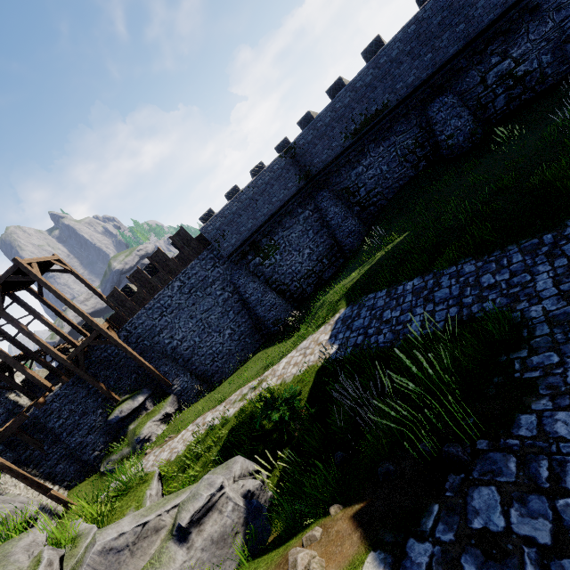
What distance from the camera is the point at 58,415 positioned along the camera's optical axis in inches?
726

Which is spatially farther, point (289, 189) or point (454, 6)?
point (289, 189)

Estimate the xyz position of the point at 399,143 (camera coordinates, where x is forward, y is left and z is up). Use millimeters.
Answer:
(17219, -6914, 8529)

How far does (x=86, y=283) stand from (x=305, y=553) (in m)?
23.7

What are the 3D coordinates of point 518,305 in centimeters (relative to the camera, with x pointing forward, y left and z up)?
(573, -470, -42)

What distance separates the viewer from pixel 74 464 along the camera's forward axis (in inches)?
732

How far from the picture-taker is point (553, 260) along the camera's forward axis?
6.07 metres

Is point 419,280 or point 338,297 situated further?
point 338,297

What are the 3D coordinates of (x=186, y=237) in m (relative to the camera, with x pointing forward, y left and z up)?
(19.48, 6.73, 3.26)

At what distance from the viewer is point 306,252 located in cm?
2141

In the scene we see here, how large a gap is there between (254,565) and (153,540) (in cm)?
189

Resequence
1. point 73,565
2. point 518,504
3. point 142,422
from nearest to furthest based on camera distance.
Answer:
point 518,504 < point 73,565 < point 142,422

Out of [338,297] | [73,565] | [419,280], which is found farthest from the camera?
[338,297]

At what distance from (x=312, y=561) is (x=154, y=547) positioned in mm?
2998

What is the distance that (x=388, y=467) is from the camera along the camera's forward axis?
3.66 metres

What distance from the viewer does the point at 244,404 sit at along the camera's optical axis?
10.3m

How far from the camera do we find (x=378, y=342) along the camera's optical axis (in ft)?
26.7

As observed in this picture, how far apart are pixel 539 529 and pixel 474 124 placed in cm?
1779

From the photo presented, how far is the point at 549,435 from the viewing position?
3043mm

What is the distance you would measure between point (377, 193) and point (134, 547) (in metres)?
20.2

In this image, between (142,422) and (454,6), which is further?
(142,422)

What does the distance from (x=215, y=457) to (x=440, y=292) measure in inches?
336

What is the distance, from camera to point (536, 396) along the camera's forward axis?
11.9 feet
